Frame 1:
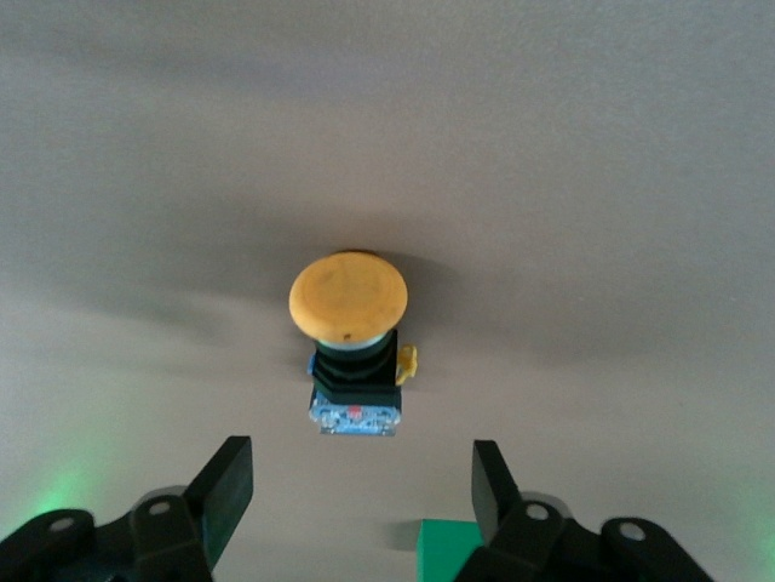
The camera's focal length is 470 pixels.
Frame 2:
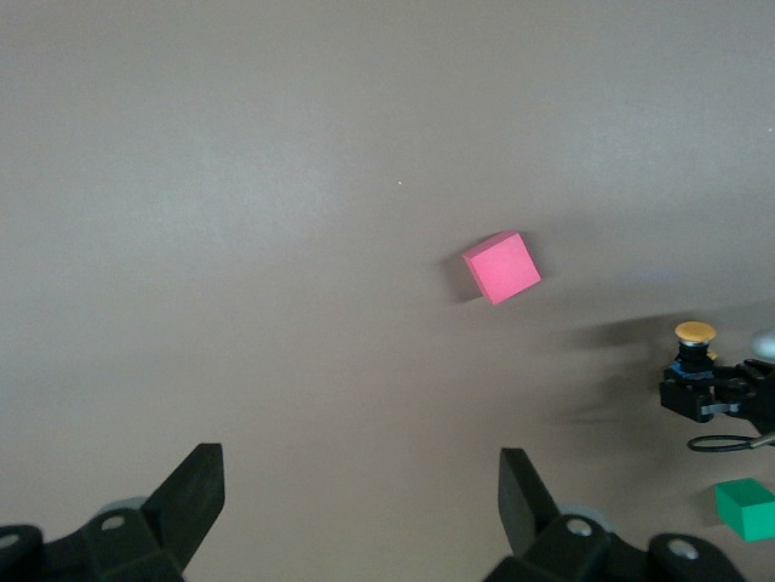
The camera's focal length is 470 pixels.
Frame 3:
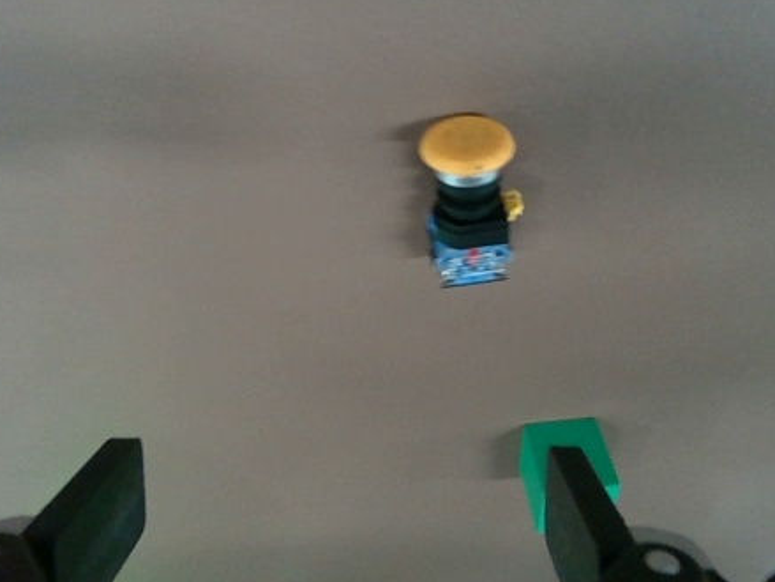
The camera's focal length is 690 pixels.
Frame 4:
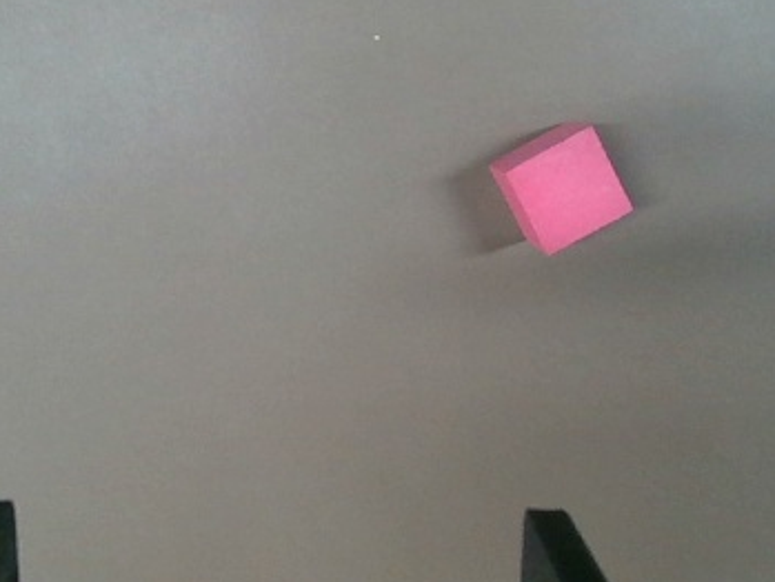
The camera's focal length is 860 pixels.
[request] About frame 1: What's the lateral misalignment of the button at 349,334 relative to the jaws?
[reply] Left 0.1 inches.
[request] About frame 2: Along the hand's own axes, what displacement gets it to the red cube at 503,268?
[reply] Right 5.2 inches, up 2.4 inches, forward 14.2 inches.
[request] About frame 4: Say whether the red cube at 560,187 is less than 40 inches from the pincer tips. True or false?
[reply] True.
